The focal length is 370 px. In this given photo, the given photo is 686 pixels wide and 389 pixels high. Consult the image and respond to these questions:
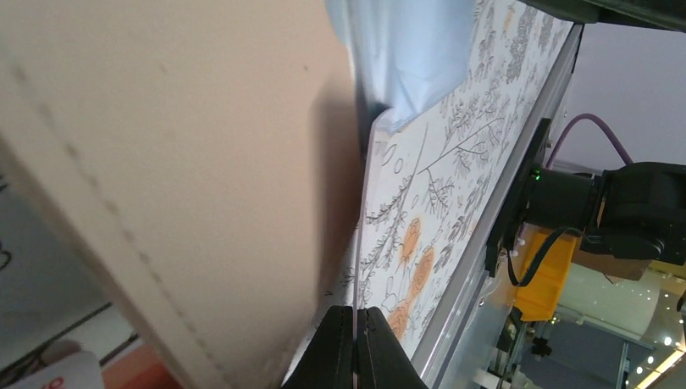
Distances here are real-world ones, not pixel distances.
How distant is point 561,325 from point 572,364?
34.6 cm

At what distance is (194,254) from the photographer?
0.068 metres

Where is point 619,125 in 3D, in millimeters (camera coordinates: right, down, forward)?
(464, -116, 600)

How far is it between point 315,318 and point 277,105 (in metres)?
0.069

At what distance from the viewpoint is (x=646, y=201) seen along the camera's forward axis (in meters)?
0.308

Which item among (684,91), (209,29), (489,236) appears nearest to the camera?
(209,29)

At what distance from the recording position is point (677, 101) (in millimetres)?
529

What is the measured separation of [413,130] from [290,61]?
75 millimetres

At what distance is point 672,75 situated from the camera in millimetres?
511

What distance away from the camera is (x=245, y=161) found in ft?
0.245

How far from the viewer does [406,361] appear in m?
0.064

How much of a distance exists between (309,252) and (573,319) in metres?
3.854

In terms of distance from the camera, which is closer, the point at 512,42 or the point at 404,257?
the point at 404,257

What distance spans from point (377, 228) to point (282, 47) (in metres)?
0.082

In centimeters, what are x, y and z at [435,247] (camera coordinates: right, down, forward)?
(5.5, 3.1, 21.4)

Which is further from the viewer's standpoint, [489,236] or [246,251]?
[489,236]

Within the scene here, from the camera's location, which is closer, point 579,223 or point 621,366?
point 579,223

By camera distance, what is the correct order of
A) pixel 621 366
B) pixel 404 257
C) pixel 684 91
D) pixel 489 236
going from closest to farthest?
1. pixel 404 257
2. pixel 489 236
3. pixel 684 91
4. pixel 621 366

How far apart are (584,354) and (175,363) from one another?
160.18 inches

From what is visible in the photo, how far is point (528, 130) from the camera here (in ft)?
1.231

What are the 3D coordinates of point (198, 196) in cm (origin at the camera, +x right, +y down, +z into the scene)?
(-2.6, 0.0, 6.6)

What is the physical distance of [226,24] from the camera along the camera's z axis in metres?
0.064

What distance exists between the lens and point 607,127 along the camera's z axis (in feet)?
1.996
